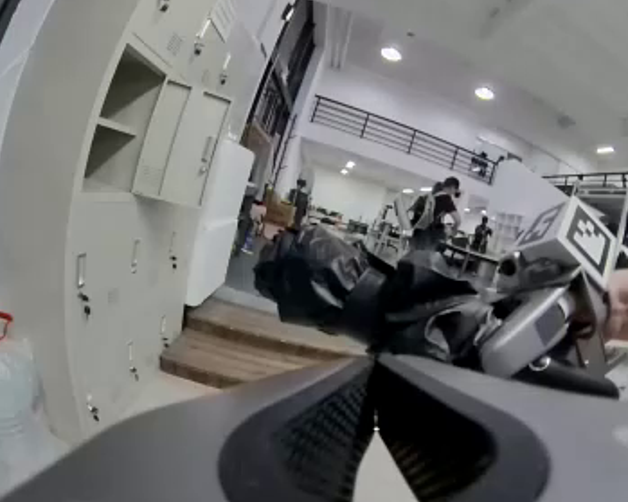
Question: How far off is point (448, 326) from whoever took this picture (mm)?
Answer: 175 mm

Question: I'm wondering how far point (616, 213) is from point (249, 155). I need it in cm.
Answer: 348.4 cm

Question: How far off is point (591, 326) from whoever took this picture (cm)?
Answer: 15.9 cm

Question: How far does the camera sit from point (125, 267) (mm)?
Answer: 930 mm

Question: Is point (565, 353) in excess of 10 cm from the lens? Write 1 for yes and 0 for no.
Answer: 1

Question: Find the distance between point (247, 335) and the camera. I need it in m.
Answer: 1.702 m

